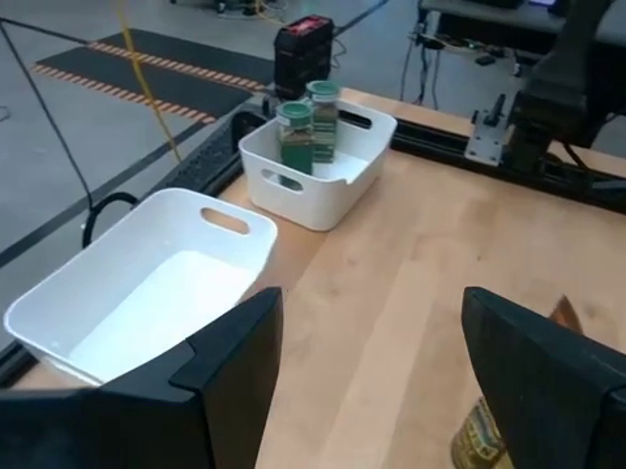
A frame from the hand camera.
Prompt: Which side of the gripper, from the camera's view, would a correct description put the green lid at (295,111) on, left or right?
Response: Left.

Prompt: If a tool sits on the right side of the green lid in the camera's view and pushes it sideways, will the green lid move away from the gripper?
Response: Yes.

